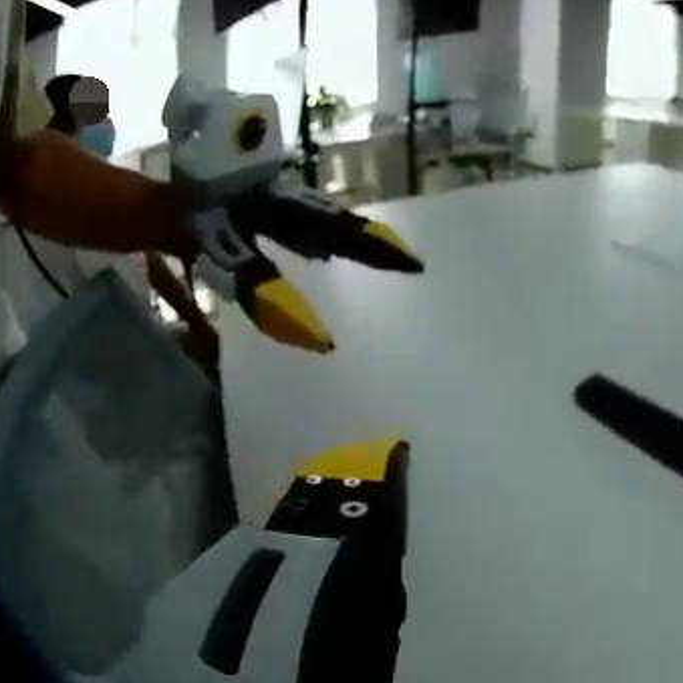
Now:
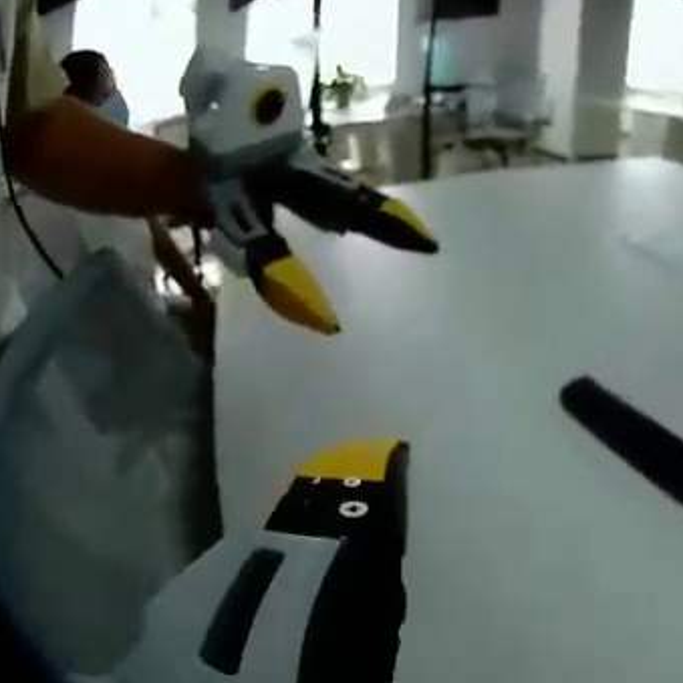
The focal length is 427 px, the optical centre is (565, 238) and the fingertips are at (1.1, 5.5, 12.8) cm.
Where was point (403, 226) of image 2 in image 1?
[388, 247]
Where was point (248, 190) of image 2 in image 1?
[232, 218]
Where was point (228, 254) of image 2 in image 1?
[217, 280]
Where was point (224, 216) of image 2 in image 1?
[211, 243]
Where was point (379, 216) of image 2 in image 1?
[363, 238]
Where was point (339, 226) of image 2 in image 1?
[322, 252]
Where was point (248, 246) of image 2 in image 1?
[237, 270]
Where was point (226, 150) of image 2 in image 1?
[210, 176]
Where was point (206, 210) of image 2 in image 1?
[191, 240]
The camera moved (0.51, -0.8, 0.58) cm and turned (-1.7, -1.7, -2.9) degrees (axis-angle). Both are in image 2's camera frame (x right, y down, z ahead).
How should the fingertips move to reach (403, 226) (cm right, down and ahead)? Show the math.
Same point in image 1: (388, 247)
Lens distortion: too large to triangulate
Depth by eye ~ 25.8 cm
Right of the camera ~ -10.3 cm
Down from the camera ~ -0.8 cm
From the fingertips = (right, down, depth) - fingertips = (-10.3, -0.8, 25.8) - (1.1, 5.5, 12.8) = (-11.4, -6.3, 13.0) cm
If I closed now, would that point be between the fingertips? no
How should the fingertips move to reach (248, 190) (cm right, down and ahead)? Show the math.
Same point in image 1: (232, 218)
Lens distortion: too large to triangulate
Depth by eye ~ 21.2 cm
Right of the camera ~ -19.8 cm
Down from the camera ~ -3.0 cm
From the fingertips = (right, down, depth) - fingertips = (-19.8, -3.0, 21.2) - (1.1, 5.5, 12.8) = (-20.9, -8.5, 8.4) cm
If I closed now, would that point be between the fingertips? no
